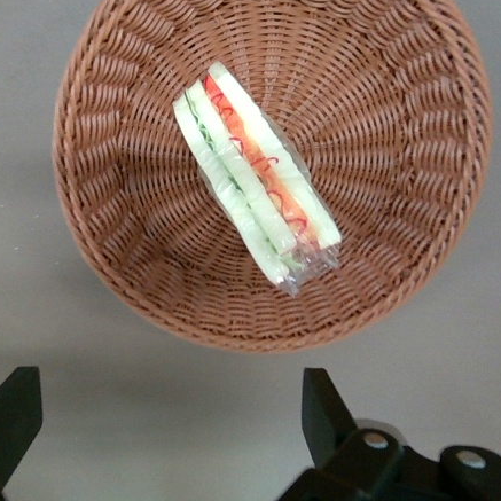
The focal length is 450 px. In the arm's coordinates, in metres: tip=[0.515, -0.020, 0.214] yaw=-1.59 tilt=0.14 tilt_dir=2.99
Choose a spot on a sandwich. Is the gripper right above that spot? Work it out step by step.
Sandwich: pixel (253, 186)
Spot straight below the gripper: (195, 221)
Error right in the picture ≈ 0.038 m
Error up in the picture ≈ 0.047 m
Picture right, in the arm's axes = (cos(yaw), sin(yaw)) = (cos(-1.59), sin(-1.59)) = (-0.019, -1.000)
Picture up, in the arm's axes = (-sin(yaw), cos(yaw)) = (1.000, -0.019)
Move = error right × picture right + error up × picture up = 0.038 × (-0.019, -1.000) + 0.047 × (1.000, -0.019) = (0.046, -0.039) m
Target = tip + move = (0.515, -0.020) + (0.046, -0.039) = (0.561, -0.059) m
Distance to move = √(0.046² + (-0.039)²) = 0.060 m
Lined up (within 0.02 m)? 0.060 ≥ 0.02, so no
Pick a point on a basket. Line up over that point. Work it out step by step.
Basket: pixel (126, 214)
Spot straight below the gripper: (195, 221)
Error right in the picture ≈ -0.054 m
Error up in the picture ≈ 0.006 m
Picture right, in the arm's axes = (cos(yaw), sin(yaw)) = (cos(-1.59), sin(-1.59)) = (-0.019, -1.000)
Picture up, in the arm's axes = (-sin(yaw), cos(yaw)) = (1.000, -0.019)
Move = error right × picture right + error up × picture up = -0.054 × (-0.019, -1.000) + 0.006 × (1.000, -0.019) = (0.007, 0.054) m
Target = tip + move = (0.515, -0.020) + (0.007, 0.054) = (0.522, 0.034) m
Distance to move = √(0.007² + 0.054²) = 0.054 m
Lined up to begin with (within 0.02 m)? 0.054 ≥ 0.02, so no
